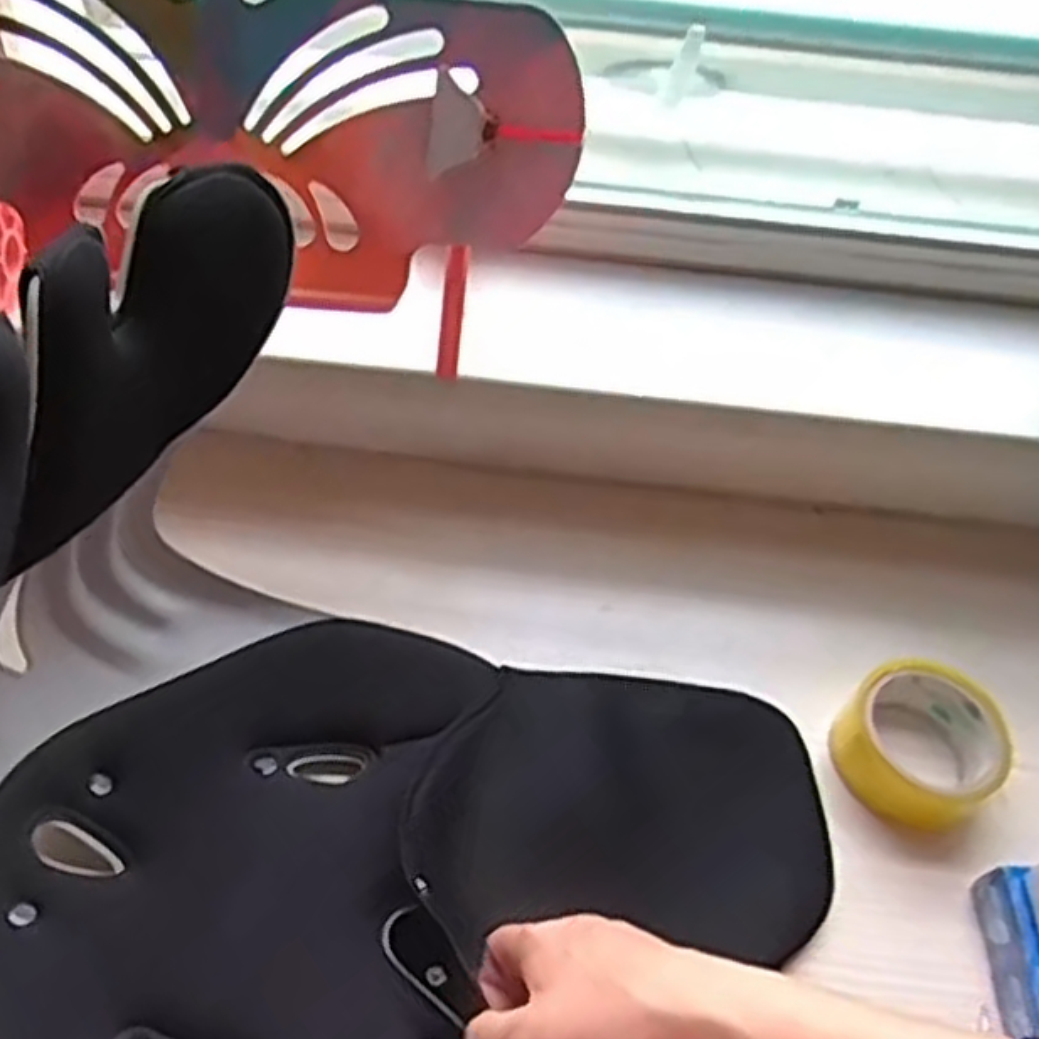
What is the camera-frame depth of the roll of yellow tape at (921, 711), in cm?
68.7
